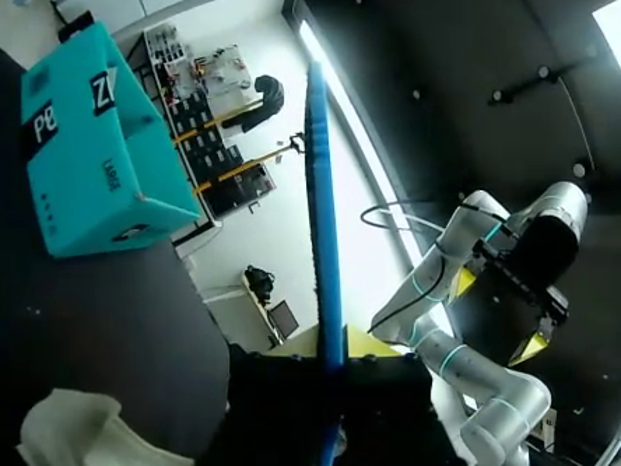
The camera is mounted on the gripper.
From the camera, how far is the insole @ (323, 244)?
3.2 in.
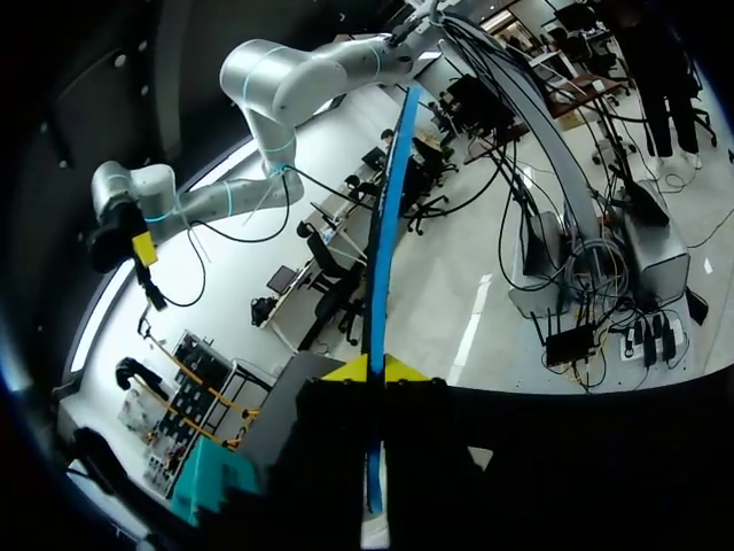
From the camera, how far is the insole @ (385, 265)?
3.7 in.
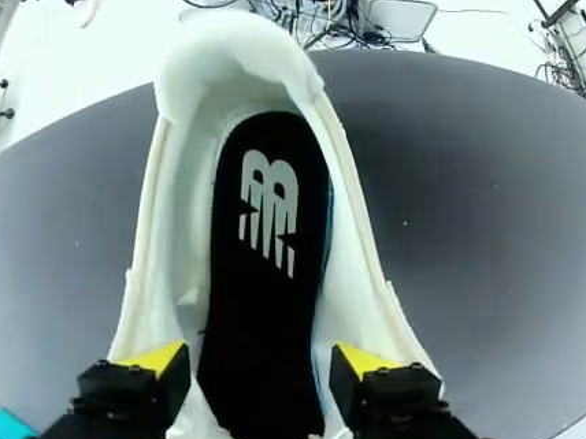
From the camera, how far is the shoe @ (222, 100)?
4.1 in.
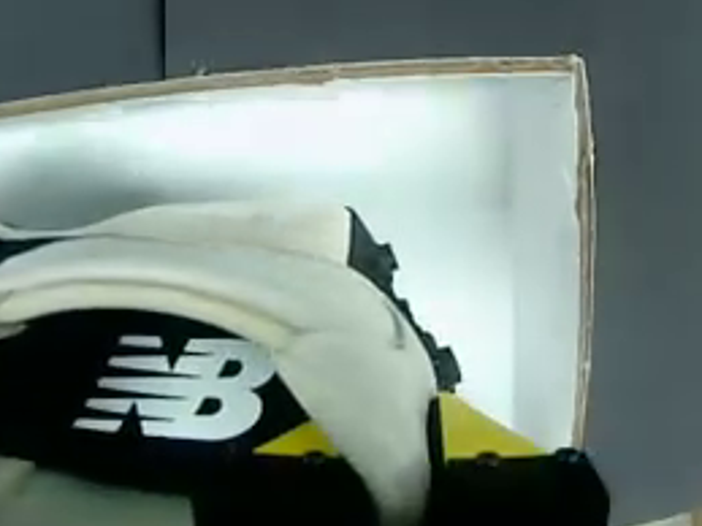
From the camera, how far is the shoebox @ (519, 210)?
7.7 in.
